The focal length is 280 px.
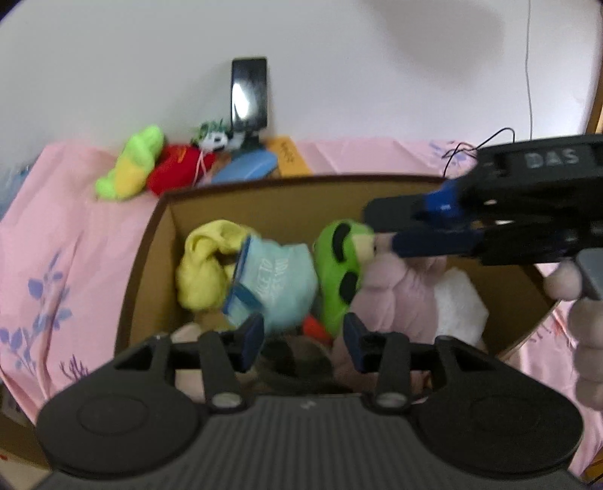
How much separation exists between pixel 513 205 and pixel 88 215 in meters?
0.55

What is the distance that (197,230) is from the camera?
0.27 m

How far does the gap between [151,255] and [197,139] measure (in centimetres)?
36.1

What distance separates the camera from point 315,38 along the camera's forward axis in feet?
1.54

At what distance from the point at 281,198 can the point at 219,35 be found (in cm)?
42.9

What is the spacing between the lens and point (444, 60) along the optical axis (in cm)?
55.1

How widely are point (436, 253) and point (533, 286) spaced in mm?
128

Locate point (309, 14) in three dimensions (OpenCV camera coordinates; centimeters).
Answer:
(-0.5, -48.8, 42.9)

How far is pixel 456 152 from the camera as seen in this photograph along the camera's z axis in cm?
66.1

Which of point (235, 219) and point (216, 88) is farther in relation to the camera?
point (216, 88)

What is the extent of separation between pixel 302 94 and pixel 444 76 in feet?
1.30

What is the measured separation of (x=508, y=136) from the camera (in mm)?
769

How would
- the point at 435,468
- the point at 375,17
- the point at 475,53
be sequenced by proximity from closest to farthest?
the point at 435,468 < the point at 375,17 < the point at 475,53

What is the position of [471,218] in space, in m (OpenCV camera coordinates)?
(0.067, -0.013, 0.103)

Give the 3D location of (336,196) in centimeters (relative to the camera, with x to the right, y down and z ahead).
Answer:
(2.6, -5.6, 29.1)

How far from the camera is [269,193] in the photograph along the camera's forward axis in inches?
10.70

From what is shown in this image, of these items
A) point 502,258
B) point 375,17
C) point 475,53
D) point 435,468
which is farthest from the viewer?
point 475,53

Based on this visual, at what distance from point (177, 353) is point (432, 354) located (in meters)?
0.09

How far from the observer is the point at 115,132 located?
474mm

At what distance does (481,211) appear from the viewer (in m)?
0.10

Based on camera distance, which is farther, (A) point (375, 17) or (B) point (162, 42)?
(A) point (375, 17)

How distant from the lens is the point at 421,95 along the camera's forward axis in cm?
61.6

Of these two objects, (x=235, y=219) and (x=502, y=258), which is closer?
(x=502, y=258)
